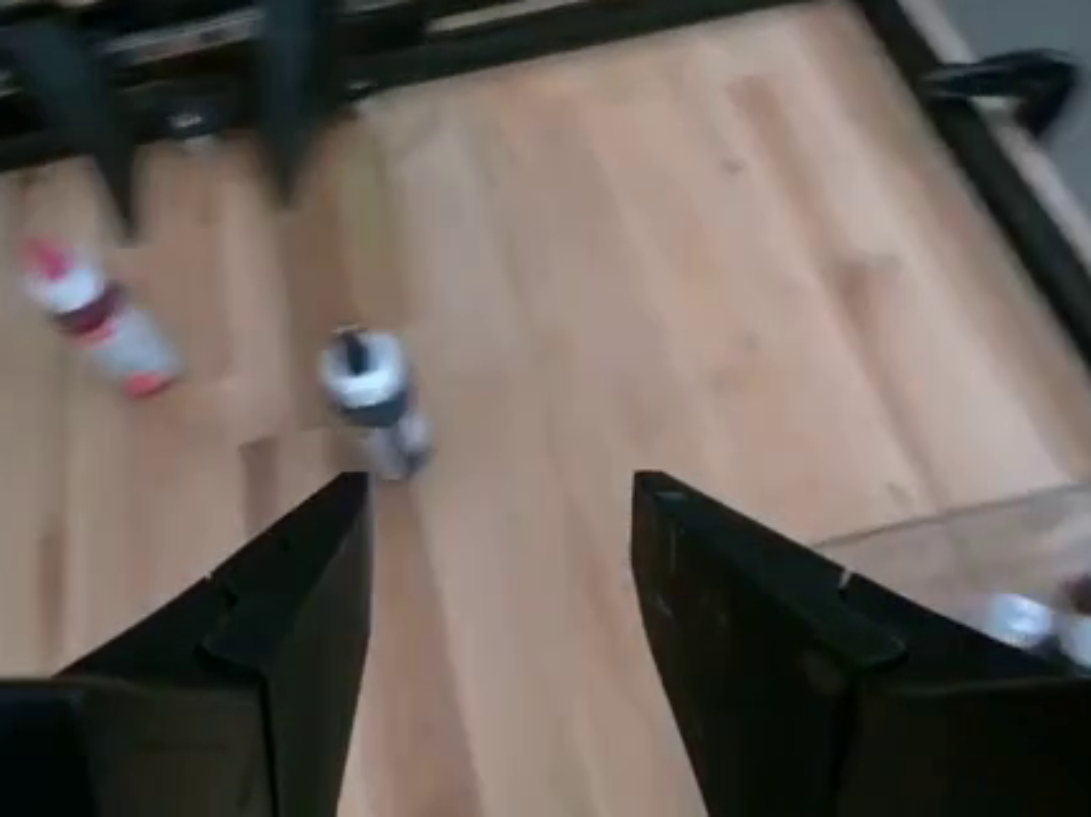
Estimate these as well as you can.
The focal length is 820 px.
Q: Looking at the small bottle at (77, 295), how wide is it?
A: 31 mm.
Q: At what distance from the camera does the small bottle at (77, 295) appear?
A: 356 mm.
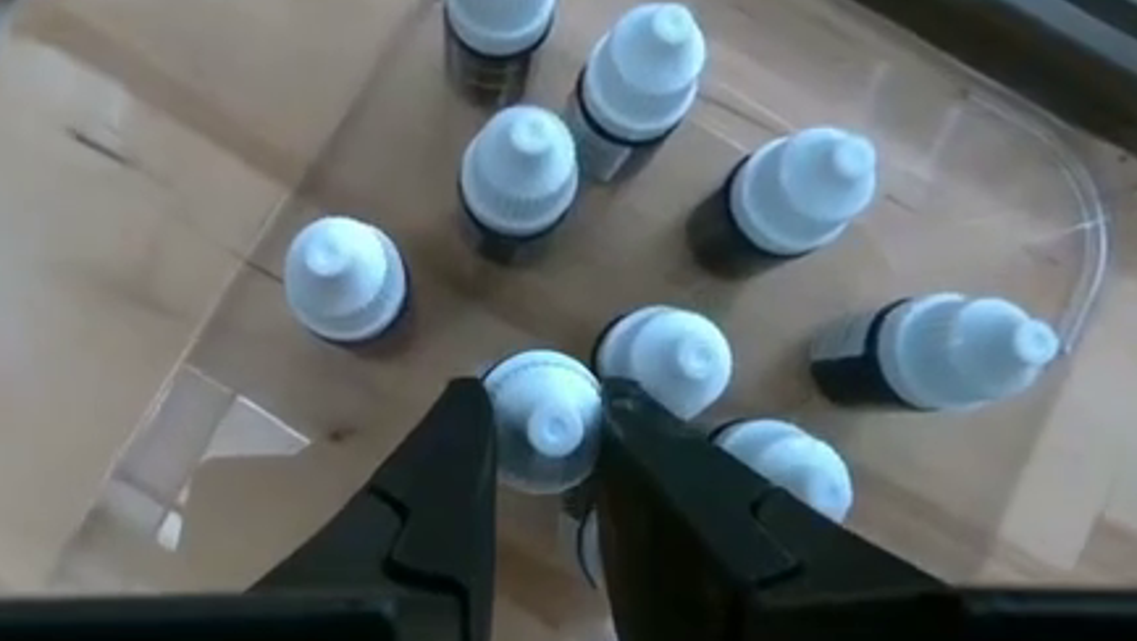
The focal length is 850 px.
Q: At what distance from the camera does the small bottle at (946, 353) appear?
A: 125 mm.
